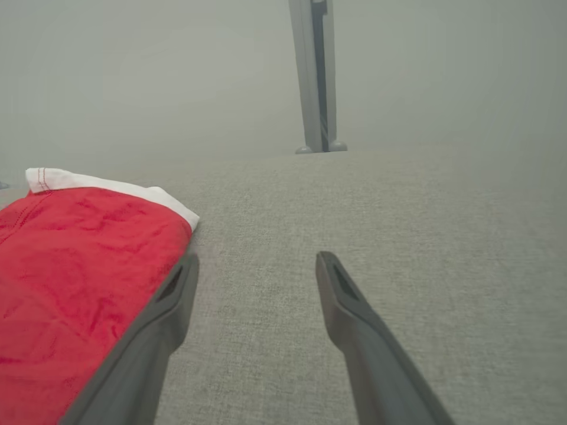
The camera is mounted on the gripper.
Which has more distance from the camera: the surface at (x=384, y=97) or the surface at (x=564, y=238)?
surface at (x=384, y=97)
How far away from the viewer does the surface at (x=270, y=268) sit? Report lengths in inches. A rough figure will do.
8
The surface at (x=199, y=372) — depth? Report lengths in inches. A rough figure will do.
6
What depth would a depth sensor at the camera report for the surface at (x=12, y=165)? Report lengths in inches. A rough figure will do.
31
From where the camera is, is the surface at (x=70, y=235) the more distant one compared to the surface at (x=205, y=200)? Write 1 for yes and 0 for no.
0
